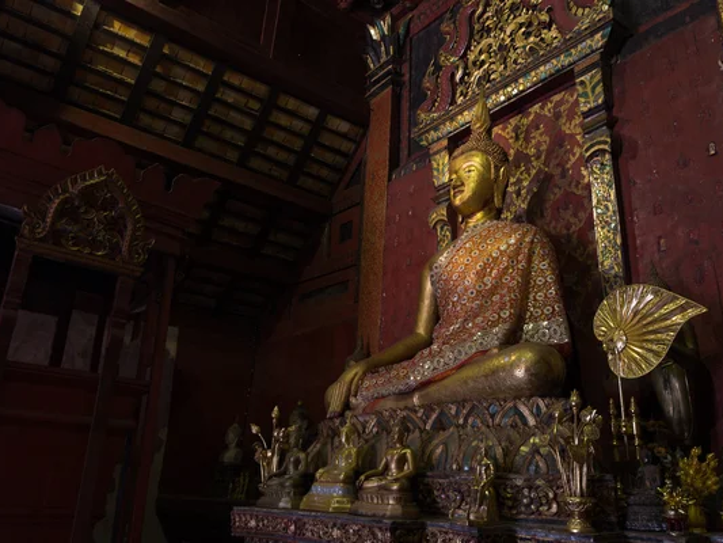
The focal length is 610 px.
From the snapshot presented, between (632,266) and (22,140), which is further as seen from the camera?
(22,140)

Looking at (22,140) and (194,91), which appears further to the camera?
(194,91)

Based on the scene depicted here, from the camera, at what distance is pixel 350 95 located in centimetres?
556

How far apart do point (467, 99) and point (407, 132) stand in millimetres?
836

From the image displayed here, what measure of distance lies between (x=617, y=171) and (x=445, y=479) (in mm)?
1937

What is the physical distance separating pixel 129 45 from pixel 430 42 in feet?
7.82

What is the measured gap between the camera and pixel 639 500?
1.91 m

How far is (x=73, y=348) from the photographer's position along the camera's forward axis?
499cm

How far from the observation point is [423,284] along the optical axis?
3.58 metres

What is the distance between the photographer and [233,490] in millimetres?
4947

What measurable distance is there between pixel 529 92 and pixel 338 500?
269 centimetres

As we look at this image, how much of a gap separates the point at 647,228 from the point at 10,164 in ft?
11.8

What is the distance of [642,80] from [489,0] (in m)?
1.56

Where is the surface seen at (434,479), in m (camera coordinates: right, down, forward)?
(0.27, 0.78, 2.28)

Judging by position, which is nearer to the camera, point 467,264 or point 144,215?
point 467,264

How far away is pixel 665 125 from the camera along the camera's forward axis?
3087 mm

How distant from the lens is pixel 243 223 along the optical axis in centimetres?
588

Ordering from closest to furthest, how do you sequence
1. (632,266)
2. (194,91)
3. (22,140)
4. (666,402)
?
(666,402)
(632,266)
(22,140)
(194,91)

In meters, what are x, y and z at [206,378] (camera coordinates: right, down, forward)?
(-1.45, 1.00, 5.78)

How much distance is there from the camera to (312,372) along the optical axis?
5.40 m

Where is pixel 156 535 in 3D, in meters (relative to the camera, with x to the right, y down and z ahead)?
(-1.68, 2.17, 5.06)

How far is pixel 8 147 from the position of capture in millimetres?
3655

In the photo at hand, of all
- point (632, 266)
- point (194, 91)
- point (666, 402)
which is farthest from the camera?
point (194, 91)
